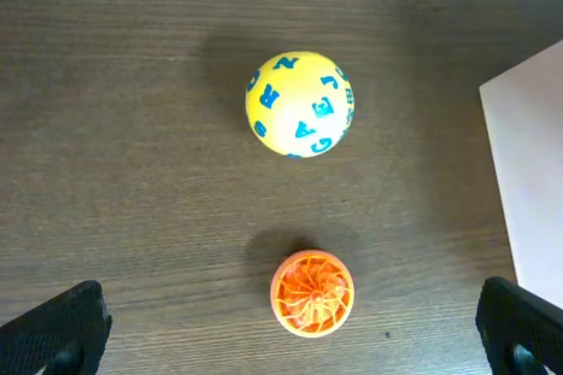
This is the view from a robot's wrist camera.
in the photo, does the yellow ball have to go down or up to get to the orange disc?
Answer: Down.
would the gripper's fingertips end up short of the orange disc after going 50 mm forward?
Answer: Yes.
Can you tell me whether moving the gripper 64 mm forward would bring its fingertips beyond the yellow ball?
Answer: No.
